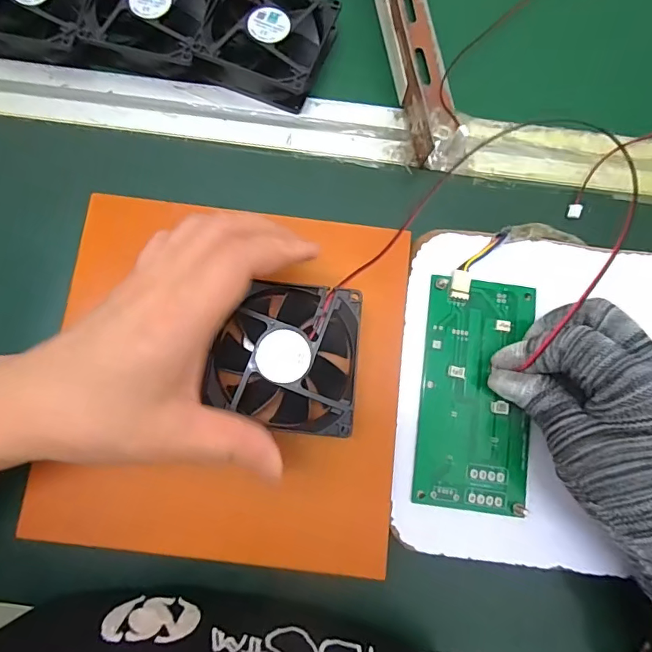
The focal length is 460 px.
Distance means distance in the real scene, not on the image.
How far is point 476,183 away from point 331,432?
0.201m

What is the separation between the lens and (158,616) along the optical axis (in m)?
0.227

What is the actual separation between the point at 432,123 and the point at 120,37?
0.222 metres

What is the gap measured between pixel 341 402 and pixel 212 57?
0.790ft

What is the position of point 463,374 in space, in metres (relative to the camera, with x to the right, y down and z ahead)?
(0.080, 0.028, 0.278)

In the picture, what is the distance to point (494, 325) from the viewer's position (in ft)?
0.945

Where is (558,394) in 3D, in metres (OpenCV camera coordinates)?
(0.123, 0.036, 0.254)

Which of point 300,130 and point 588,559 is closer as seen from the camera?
point 588,559

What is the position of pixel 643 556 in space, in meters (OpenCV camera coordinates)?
(0.147, 0.106, 0.227)

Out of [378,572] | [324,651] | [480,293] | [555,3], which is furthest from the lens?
[555,3]

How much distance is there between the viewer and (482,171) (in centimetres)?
32.3

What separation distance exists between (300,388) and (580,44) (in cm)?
46.7

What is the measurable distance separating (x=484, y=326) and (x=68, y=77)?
331 mm

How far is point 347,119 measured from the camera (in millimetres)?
324

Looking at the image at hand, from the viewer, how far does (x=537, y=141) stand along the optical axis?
33.0 centimetres

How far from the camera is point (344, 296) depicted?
0.257 metres

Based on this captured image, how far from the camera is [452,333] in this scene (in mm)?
286

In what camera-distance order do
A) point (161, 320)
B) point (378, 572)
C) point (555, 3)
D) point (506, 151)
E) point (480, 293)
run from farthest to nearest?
point (555, 3) > point (506, 151) > point (480, 293) > point (378, 572) > point (161, 320)

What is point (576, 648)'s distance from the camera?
304 millimetres

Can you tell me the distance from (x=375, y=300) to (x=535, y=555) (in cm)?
17.0

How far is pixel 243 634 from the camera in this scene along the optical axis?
9.01 inches

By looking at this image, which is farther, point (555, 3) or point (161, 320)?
point (555, 3)

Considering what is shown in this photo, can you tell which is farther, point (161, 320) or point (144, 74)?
point (144, 74)
